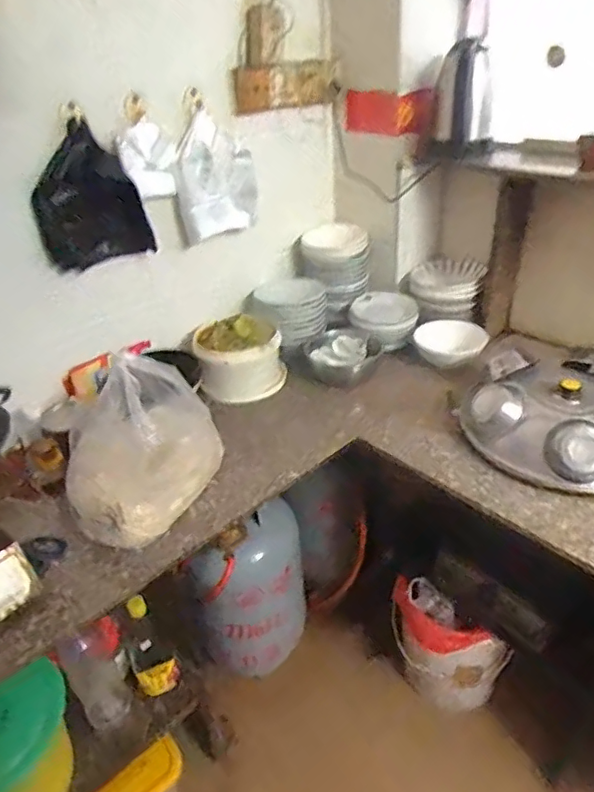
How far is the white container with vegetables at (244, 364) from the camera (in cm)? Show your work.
Edge pixels: (189, 344), (280, 344)
Real size ≈ 22.1 cm
Apparent size = 280 − 189 = 91 px
Focal length ≈ 560 px
Distance = focal length × real size ÷ apparent size = 560 × 22.1 ÷ 91 = 136.0 cm
